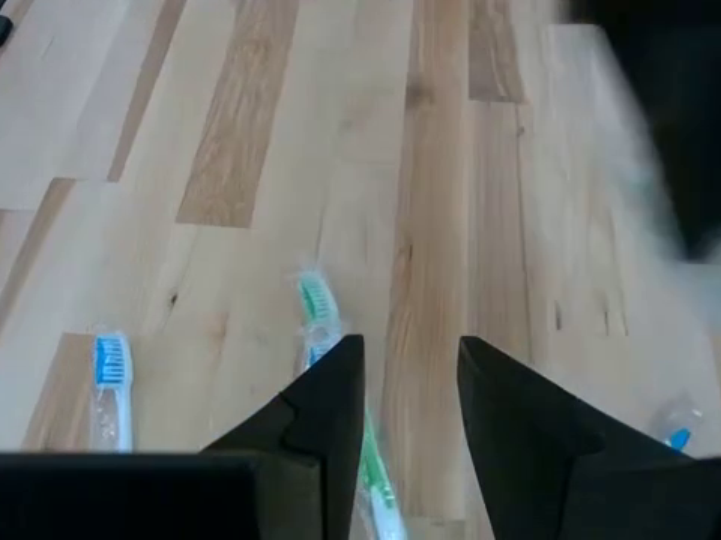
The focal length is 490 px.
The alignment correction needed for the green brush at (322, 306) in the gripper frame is 3.5 cm to the left and 5.7 cm down.
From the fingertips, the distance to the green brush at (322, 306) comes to 16.3 cm.
